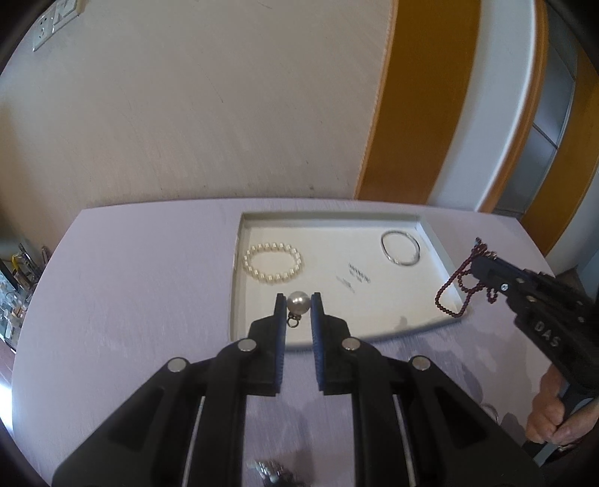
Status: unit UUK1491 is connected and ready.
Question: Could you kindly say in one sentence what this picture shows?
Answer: The picture shows dark grippers handling pieces of jewellery over a pale table with a white tray on it.

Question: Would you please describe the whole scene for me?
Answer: A shallow white tray sits on a pale table against a plain wall, holding a bracelet of pearly beads and a silvery ring-shaped bangle. In front, a dark two-fingered gripper holds a round pearly bead, while another dark gripper on the right, with a hand near it, holds a string of dark red beads. Curved brown and white panels stand in the background on the right.

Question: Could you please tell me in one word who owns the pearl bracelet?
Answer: Unknown.

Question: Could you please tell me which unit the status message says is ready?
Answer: Unit UUK1491.

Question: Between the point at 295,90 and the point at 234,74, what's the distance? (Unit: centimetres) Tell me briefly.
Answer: Straight line: 9 cm.

